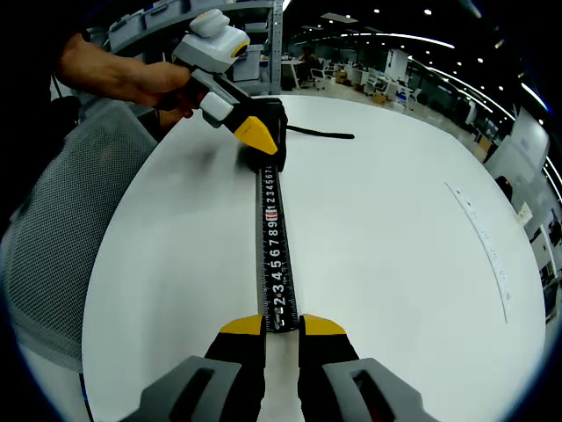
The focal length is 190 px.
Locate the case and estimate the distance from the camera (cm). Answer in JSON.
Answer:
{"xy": [274, 116], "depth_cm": 19.0}

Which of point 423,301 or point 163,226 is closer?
point 423,301

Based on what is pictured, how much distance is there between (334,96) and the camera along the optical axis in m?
2.851

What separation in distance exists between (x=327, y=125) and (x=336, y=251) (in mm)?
295

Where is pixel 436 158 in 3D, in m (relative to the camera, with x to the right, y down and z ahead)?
(0.383, -0.162, 0.327)

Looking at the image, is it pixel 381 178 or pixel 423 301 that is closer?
pixel 423 301

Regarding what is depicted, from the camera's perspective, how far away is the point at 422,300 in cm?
13.7

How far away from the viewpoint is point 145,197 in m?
0.207

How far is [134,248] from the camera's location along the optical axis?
158 mm

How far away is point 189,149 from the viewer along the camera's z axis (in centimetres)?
28.0

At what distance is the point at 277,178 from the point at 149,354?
0.224 meters

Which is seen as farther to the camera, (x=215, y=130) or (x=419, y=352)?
(x=215, y=130)

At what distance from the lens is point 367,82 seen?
3066mm

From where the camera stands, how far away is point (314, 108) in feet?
1.365

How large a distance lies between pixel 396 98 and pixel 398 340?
486.3 centimetres

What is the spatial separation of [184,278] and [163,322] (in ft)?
0.153

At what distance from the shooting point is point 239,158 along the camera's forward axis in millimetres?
256

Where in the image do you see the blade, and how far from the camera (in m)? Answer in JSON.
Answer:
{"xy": [270, 236], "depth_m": 0.161}

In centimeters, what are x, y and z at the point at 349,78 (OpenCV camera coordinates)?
(167.1, -370.8, 347.7)
